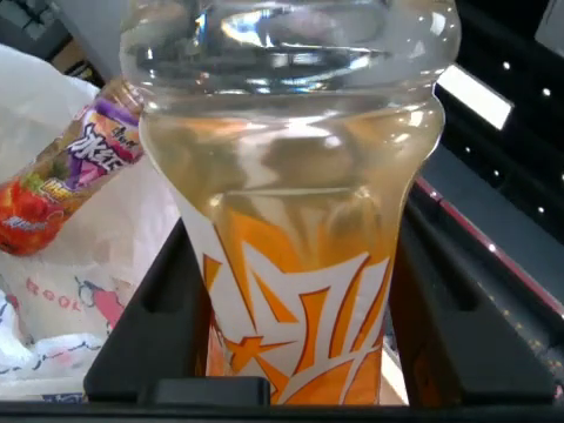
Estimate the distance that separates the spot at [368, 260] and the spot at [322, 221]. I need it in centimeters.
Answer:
1.4 centimeters
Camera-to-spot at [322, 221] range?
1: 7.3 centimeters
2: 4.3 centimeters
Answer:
1
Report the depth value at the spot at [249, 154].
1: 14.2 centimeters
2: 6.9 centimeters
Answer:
2
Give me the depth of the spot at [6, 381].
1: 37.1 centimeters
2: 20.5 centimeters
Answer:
2
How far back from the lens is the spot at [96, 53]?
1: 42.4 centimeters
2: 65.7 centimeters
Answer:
2
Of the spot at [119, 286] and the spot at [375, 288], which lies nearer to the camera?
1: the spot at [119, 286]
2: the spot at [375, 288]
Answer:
2
